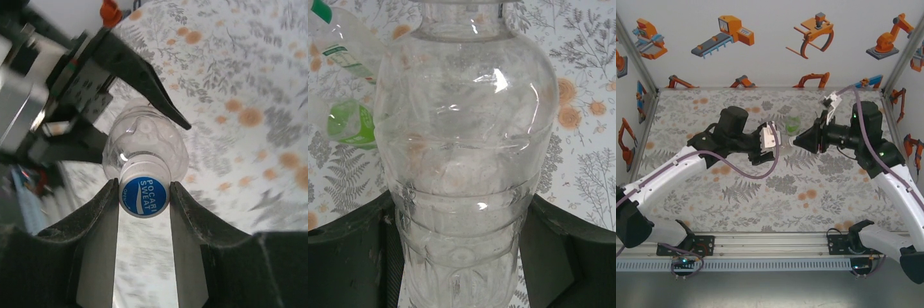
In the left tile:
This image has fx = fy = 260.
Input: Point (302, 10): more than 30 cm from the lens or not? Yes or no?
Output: Yes.
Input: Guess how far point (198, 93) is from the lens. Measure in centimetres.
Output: 54.9 cm.
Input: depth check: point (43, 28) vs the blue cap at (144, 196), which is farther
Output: Point (43, 28).
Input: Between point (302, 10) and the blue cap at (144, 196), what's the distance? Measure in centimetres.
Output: 62.3 cm.
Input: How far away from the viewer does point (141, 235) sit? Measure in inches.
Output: 3.6 in.
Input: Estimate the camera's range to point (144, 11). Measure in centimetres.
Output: 72.0 cm.
